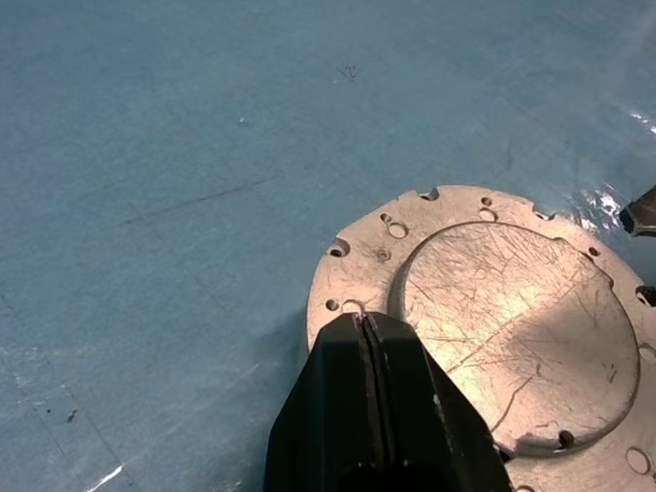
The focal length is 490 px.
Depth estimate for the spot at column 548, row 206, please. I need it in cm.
Close to 20.9 cm.
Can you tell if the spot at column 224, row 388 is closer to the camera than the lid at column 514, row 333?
No
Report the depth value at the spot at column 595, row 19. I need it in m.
That's 0.328 m.
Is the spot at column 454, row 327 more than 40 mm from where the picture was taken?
Yes
